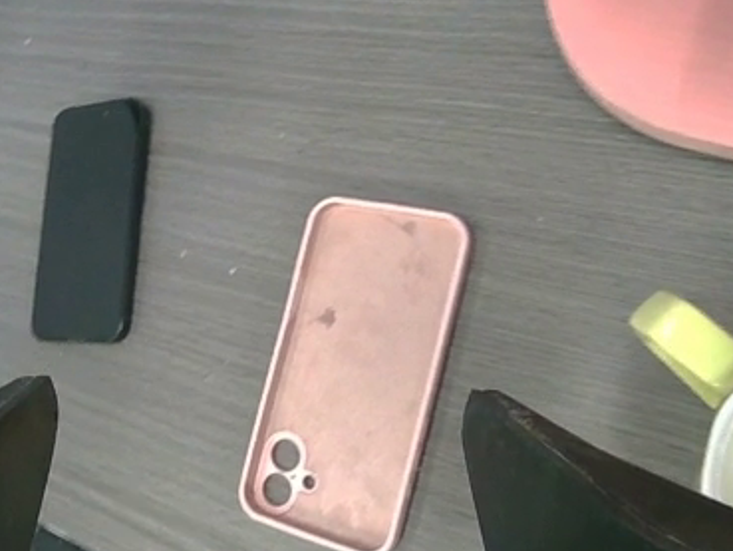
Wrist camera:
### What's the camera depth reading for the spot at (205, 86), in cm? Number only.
44.8

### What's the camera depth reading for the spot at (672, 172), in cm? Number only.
35.3

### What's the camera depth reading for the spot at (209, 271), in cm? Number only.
42.2

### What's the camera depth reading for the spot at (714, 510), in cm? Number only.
9.1

